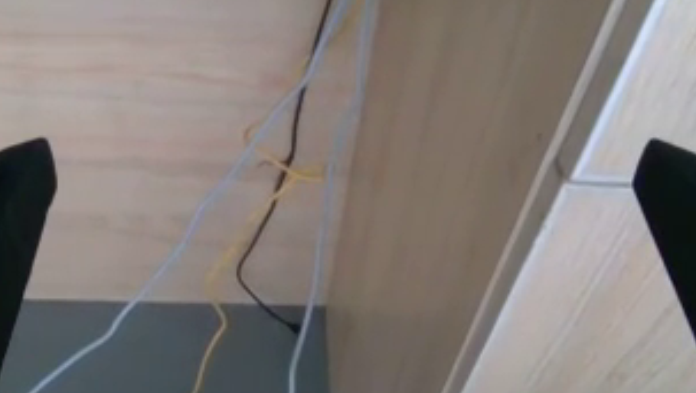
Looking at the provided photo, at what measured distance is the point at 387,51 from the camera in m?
0.79

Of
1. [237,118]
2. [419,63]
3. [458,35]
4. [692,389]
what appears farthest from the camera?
[237,118]

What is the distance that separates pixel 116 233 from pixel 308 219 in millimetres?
284

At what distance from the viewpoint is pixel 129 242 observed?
1120mm

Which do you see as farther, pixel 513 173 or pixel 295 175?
pixel 295 175

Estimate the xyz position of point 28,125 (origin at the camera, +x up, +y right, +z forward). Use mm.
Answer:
(90, -404, 950)

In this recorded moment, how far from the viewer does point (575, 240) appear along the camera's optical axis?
37.9cm

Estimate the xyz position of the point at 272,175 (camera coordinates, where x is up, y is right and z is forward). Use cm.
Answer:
(2.7, -10.0, 103.5)

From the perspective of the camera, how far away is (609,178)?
34.6 centimetres

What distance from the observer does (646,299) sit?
0.42 meters

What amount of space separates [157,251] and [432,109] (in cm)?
64.9

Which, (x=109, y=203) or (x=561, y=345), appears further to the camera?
(x=109, y=203)

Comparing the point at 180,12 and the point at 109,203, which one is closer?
the point at 180,12

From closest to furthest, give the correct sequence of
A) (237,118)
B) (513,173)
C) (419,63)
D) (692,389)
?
(513,173) < (692,389) < (419,63) < (237,118)

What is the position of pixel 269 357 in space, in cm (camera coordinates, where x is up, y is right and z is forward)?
(-24.8, -11.8, 117.3)

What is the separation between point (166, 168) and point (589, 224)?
0.74m

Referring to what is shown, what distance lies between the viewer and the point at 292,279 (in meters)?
1.19

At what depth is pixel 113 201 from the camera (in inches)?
41.44

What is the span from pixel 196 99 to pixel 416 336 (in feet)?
1.49

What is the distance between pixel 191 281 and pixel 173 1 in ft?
1.64

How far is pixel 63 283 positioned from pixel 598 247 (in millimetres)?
986

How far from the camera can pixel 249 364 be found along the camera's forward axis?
45.87 inches

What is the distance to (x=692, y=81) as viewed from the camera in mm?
305
